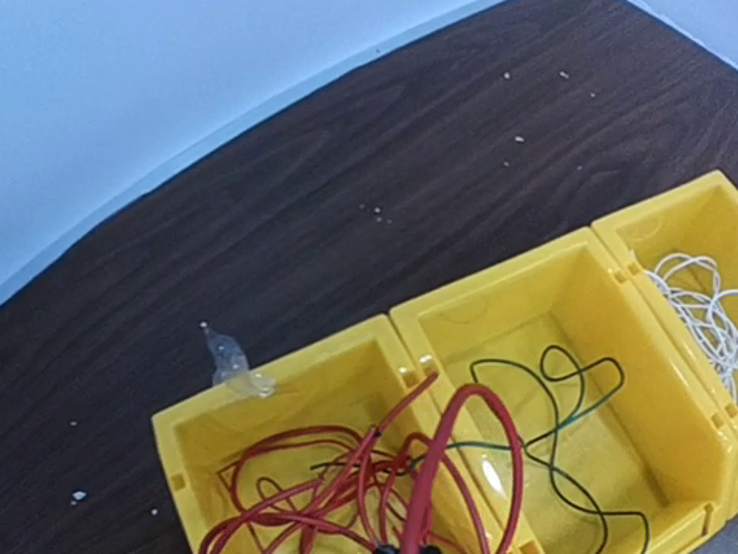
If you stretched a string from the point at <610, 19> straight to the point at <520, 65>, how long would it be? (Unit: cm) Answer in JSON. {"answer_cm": 17.3}
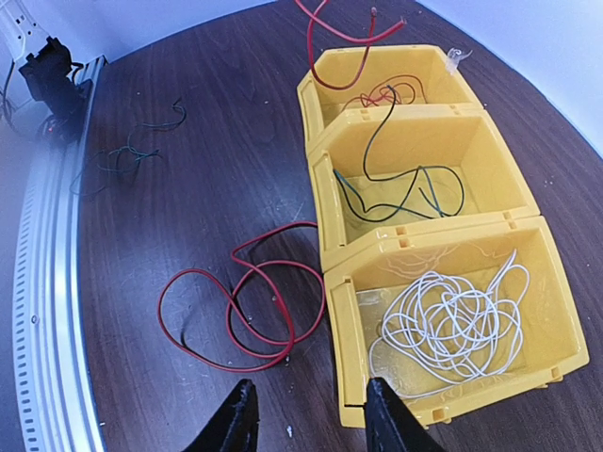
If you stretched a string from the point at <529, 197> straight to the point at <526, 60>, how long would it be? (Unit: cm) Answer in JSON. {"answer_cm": 38.6}
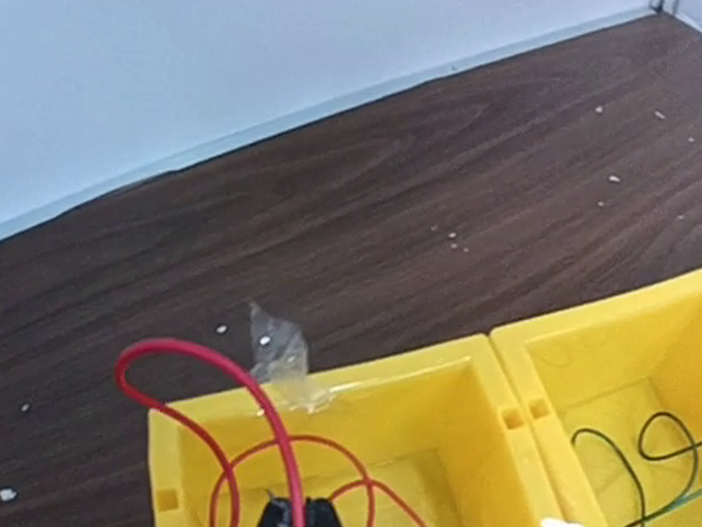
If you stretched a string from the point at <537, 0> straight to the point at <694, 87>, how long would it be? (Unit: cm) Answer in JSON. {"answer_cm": 17.2}
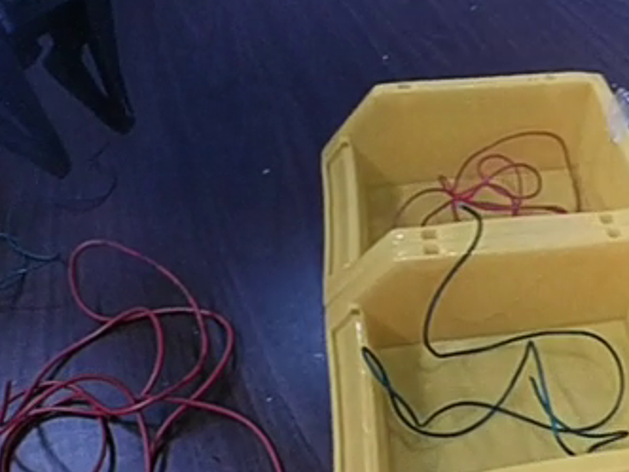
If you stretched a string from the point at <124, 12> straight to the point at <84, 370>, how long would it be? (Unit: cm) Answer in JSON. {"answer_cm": 41.6}
